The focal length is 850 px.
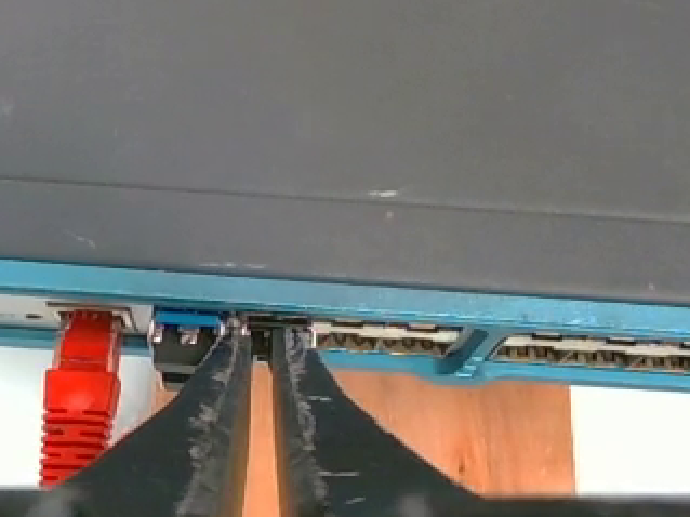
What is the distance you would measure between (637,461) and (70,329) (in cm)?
36.9

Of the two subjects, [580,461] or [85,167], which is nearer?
[85,167]

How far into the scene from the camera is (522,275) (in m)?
0.150

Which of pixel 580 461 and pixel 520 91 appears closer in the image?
pixel 520 91

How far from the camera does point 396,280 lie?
0.482ft

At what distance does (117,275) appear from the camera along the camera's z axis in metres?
0.143

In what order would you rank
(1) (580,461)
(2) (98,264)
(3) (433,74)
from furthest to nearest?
(1) (580,461) > (3) (433,74) > (2) (98,264)

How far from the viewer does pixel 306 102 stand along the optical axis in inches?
6.25

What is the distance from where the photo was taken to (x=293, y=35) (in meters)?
0.165

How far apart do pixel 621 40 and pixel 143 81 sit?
0.095 metres

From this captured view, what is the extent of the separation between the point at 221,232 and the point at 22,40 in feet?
0.187

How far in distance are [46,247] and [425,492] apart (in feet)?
0.292

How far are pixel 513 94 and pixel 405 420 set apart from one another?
0.296 m

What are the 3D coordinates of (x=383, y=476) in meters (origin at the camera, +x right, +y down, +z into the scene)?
(0.004, 0.021, 0.084)

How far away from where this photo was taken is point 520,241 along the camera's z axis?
0.152m

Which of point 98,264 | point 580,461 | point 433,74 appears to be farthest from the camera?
point 580,461

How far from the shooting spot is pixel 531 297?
0.149 metres

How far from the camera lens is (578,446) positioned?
17.88 inches

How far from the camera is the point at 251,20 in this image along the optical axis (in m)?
0.165

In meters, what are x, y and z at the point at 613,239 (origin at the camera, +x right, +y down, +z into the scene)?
(0.047, -0.004, 0.155)

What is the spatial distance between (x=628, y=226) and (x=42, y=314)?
0.113m

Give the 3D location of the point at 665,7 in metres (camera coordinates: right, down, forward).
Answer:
(0.065, -0.051, 0.177)

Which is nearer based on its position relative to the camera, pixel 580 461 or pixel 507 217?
pixel 507 217
